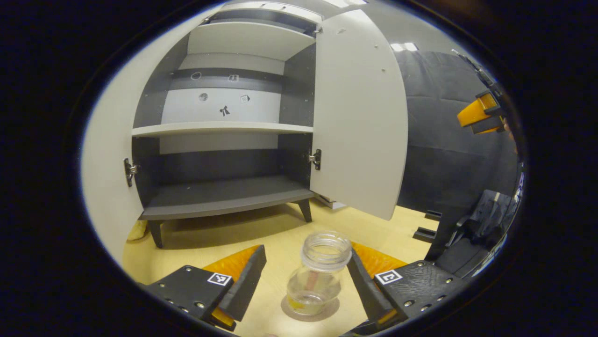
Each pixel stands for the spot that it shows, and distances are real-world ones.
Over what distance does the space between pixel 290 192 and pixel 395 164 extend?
0.993 feet

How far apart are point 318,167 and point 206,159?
42.0 cm

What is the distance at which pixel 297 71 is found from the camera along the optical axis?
476 millimetres

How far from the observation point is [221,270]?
0.077m

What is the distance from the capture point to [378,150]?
0.883ft

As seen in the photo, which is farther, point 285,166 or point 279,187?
point 285,166

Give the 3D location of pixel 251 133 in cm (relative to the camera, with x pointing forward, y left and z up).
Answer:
(54.2, 18.4, 16.8)

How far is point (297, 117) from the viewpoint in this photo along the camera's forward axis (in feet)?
1.647

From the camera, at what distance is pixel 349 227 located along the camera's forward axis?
0.463 m

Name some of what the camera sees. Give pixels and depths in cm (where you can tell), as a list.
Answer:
- cabinet [224, 128]: 31.0 cm
- bottle [319, 273]
- tabletop [280, 234]: 42.6 cm
- round coaster [324, 314]

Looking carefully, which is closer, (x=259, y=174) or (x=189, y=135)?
(x=189, y=135)

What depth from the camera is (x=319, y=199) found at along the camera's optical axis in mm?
674

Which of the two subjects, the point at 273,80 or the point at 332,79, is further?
the point at 273,80

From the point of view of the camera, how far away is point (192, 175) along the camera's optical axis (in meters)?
0.473

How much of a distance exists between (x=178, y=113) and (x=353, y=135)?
611 mm

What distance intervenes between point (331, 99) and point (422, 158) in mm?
910

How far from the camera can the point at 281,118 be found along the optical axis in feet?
1.991

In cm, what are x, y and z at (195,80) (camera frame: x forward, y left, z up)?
(38.4, 42.0, 41.7)
